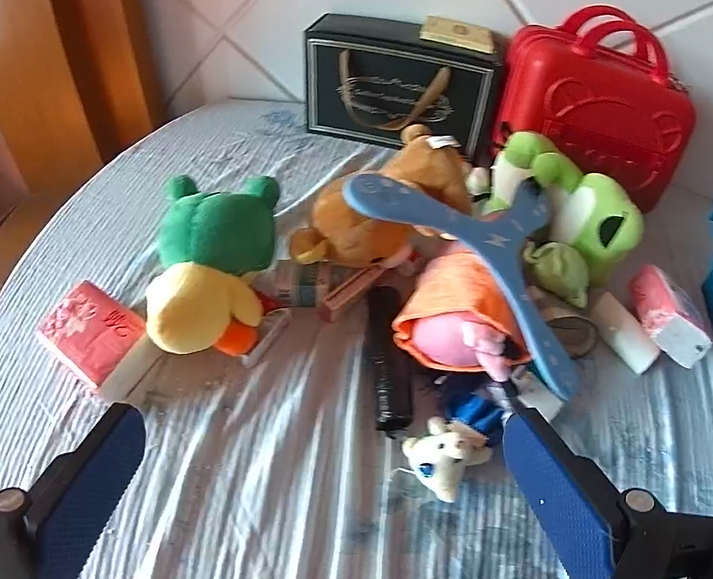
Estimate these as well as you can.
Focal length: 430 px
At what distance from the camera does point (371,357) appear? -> 16.5 inches.
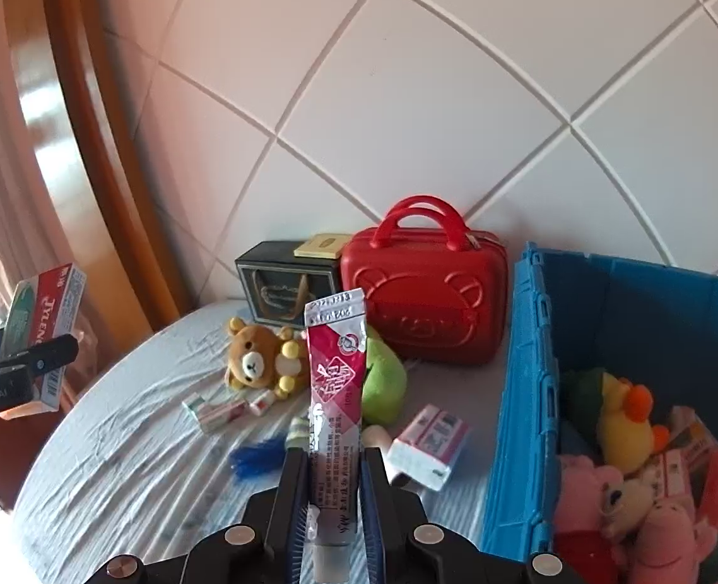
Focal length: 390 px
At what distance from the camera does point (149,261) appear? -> 39.9 inches.
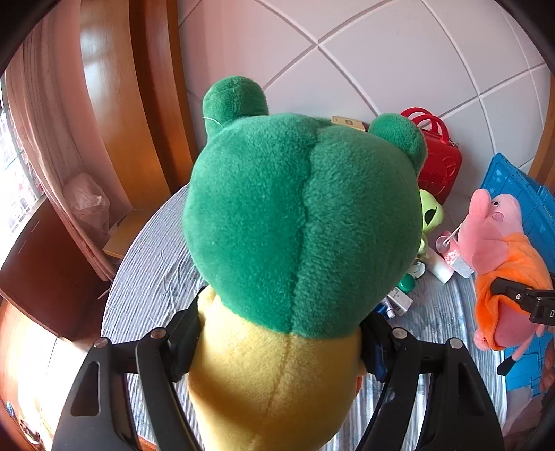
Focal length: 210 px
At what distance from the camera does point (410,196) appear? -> 2.5 inches.
